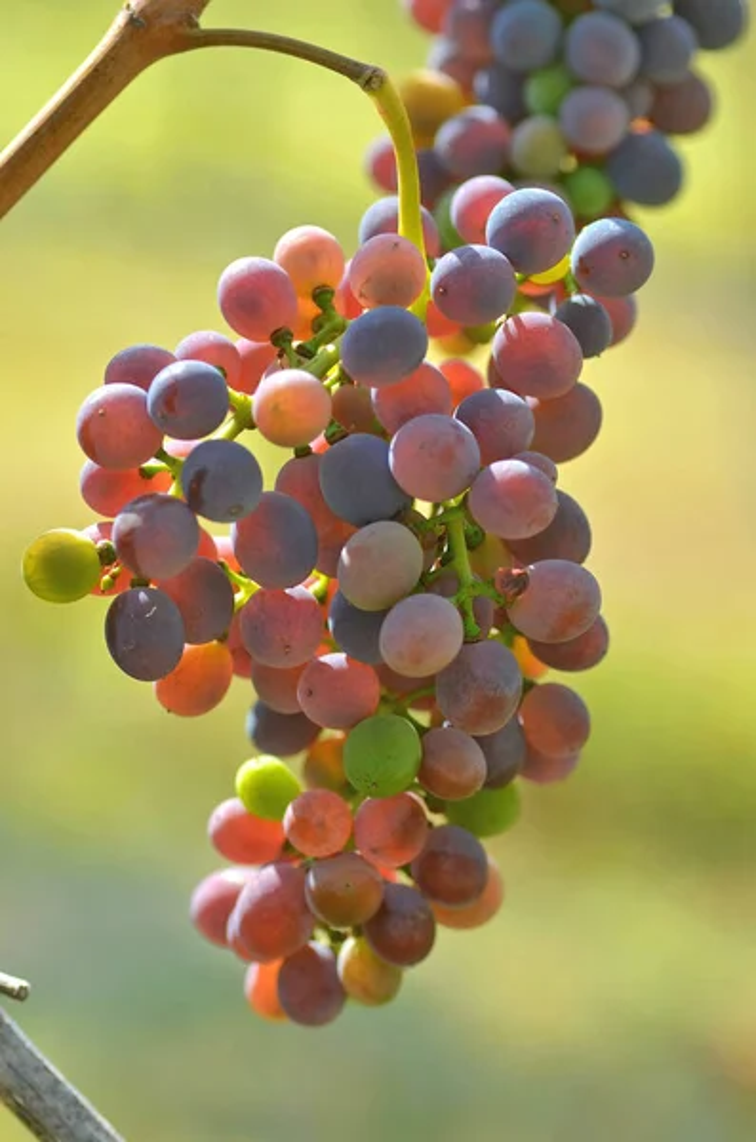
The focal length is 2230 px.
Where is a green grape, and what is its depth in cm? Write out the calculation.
Location: (61, 566)
Edges: (23, 579), (96, 554)
Span in pixels = √((96 - 23)² + (579 - 554)²) = 77 px
True span ≈ 1.2 cm
Distance = focal length · true span / span in pixels = 2230 · 1.2 / 77 = 34.8 cm
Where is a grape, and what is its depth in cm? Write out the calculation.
Location: (271, 914)
Edges: (259, 962), (286, 863)
Span in pixels = √((286 - 259)² + (962 - 863)²) = 103 px
True span ≈ 1.8 cm
Distance = focal length · true span / span in pixels = 2230 · 1.8 / 103 = 39.0 cm
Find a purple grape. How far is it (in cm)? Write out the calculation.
Location: (277, 541)
Edges: (273, 492), (278, 587)
Span in pixels = √((278 - 273)² + (587 - 492)²) = 95 px
True span ≈ 1.5 cm
Distance = focal length · true span / span in pixels = 2230 · 1.5 / 95 = 35.2 cm
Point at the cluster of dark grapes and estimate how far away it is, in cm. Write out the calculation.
Location: (362, 566)
Edges: (299, 1023), (465, 183)
Span in pixels = √((465 - 299)² + (1023 - 183)²) = 856 px
True span ≈ 14.2 cm
Distance = focal length · true span / span in pixels = 2230 · 14.2 / 856 = 37.0 cm
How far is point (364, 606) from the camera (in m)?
0.359
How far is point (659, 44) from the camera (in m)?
0.475
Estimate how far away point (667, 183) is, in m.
0.475
